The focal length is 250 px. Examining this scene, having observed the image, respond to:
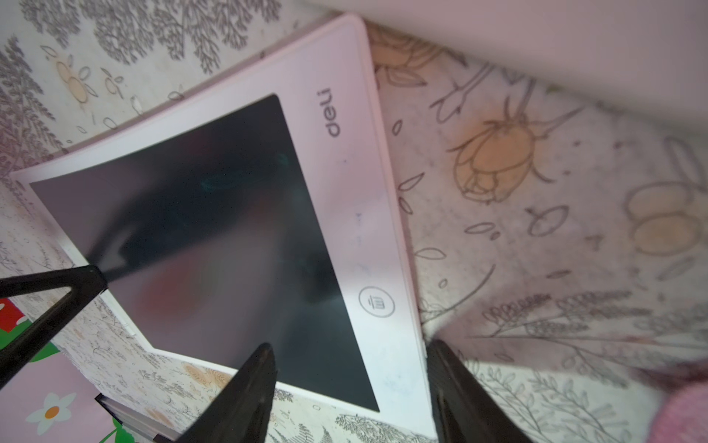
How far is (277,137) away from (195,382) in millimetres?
249

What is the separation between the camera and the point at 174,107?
0.094 m

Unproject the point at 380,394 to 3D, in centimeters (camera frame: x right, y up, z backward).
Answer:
(1.5, -8.2, -12.4)

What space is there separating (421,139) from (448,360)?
0.067 metres

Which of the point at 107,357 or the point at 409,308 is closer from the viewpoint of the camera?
the point at 409,308

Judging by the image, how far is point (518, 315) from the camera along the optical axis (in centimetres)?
7.9

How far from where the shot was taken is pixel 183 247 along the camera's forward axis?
13.0 centimetres

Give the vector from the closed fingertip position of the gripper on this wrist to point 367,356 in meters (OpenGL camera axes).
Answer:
(0.007, -0.009, -0.020)

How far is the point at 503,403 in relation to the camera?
0.098 m

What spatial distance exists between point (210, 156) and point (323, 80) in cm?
5.5

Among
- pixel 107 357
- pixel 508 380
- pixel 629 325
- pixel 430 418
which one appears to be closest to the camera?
pixel 629 325

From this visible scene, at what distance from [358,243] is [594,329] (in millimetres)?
74

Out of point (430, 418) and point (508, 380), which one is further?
point (430, 418)

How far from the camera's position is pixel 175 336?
0.193 m

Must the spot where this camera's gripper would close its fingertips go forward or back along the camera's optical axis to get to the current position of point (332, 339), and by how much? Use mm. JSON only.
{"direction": "forward", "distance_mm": 24}

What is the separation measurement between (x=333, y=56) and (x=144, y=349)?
0.990ft

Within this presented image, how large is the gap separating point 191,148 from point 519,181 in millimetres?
112

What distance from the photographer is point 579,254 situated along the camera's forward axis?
0.065 m

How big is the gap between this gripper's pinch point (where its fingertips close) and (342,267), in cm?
3.4

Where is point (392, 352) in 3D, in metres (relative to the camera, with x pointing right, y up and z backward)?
(0.018, -0.053, -0.107)

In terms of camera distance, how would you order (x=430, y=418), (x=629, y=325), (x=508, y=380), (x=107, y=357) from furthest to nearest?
(x=107, y=357)
(x=430, y=418)
(x=508, y=380)
(x=629, y=325)

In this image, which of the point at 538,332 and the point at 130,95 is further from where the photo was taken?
the point at 130,95

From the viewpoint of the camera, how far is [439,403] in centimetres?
8.5

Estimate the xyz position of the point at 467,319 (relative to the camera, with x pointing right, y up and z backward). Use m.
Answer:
(0.041, -0.033, -0.087)

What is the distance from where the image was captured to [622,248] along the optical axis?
6.1cm

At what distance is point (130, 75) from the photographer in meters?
0.097

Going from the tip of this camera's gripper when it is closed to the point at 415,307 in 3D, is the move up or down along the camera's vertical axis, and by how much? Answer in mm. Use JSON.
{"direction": "up", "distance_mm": 20}
